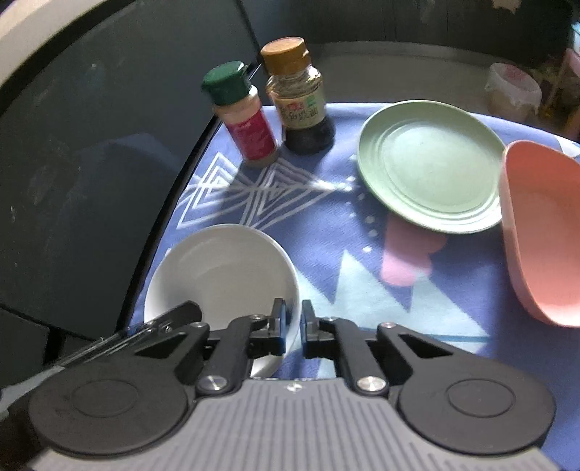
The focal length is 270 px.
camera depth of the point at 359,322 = 153 millimeters
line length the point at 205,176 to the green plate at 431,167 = 200 millimeters
